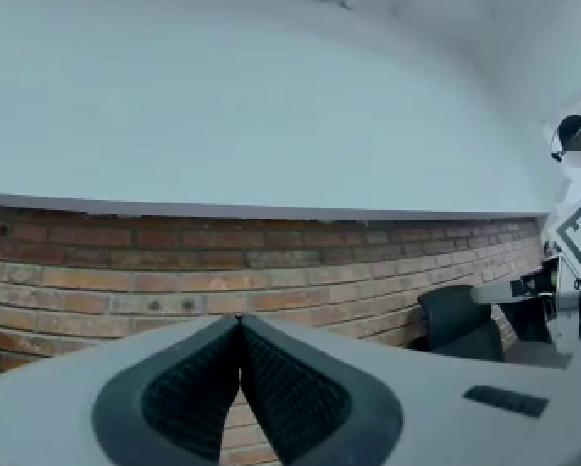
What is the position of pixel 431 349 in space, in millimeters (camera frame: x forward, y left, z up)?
(788, -458, -381)

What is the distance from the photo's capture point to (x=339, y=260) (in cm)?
86.1

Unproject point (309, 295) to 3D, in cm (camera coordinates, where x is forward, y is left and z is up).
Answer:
(77.6, -5.8, -18.7)

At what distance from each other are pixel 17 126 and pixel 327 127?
0.949 metres

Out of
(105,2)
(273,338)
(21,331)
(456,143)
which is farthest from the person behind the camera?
(456,143)

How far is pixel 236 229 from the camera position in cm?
73.9

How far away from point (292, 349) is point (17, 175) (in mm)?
716

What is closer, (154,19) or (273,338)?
(273,338)

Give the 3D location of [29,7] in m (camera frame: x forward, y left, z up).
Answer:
(0.441, 1.032, 0.906)

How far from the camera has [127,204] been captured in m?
0.509

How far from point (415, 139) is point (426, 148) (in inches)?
2.38

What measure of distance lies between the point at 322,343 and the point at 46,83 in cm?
91.7

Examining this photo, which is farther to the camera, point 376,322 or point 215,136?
point 376,322

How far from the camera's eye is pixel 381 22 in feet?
4.759

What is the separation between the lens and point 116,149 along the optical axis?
1.663 feet

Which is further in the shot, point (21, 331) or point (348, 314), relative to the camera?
point (348, 314)

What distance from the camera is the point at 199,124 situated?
0.623 meters

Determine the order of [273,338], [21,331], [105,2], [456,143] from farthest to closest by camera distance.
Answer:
1. [456,143]
2. [105,2]
3. [21,331]
4. [273,338]

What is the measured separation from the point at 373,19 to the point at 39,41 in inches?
76.49

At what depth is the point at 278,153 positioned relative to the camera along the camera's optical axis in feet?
2.313

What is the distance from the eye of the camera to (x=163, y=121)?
580mm

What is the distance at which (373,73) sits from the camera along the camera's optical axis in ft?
3.621

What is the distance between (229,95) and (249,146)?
7.79 inches
